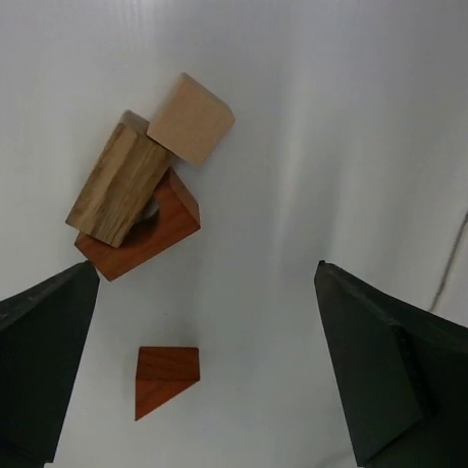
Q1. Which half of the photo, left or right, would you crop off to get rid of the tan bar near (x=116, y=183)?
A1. left

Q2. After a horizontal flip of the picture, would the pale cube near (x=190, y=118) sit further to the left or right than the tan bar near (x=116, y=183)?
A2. left

